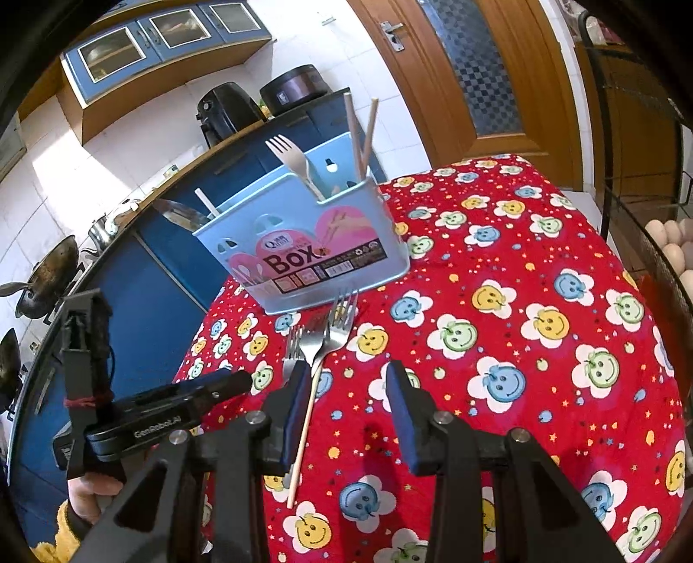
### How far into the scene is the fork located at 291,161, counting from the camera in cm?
22.8 cm

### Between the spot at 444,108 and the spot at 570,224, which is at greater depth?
the spot at 444,108

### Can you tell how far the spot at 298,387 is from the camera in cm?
9.7 cm

